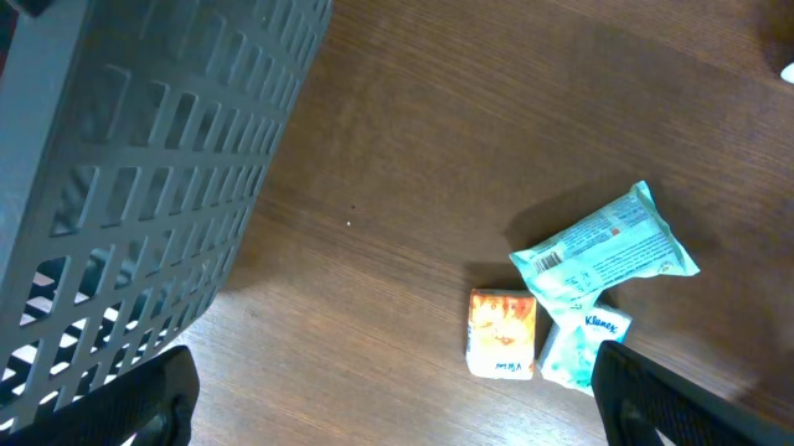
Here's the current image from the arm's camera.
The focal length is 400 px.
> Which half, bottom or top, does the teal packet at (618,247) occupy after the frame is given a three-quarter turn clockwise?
Top.
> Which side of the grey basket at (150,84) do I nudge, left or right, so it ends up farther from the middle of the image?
Right.
